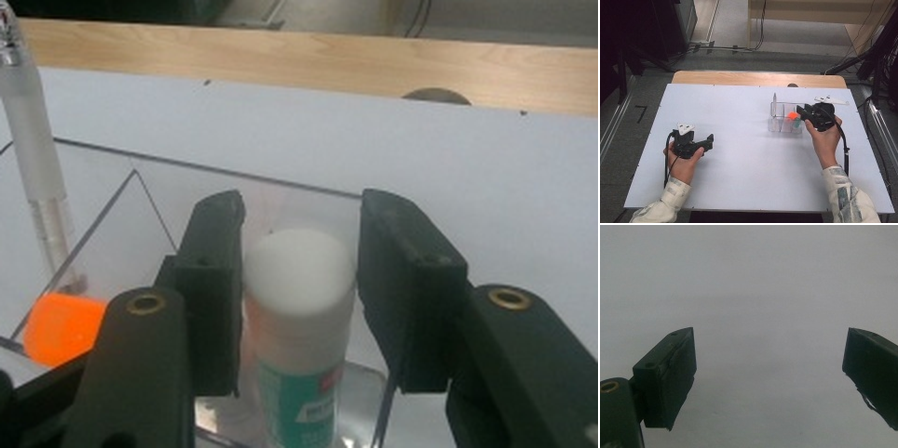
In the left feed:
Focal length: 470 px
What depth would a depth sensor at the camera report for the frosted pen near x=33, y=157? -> 13.1 centimetres.
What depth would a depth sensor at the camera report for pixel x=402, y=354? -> 8.1 centimetres.
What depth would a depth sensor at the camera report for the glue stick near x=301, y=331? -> 9.4 centimetres.
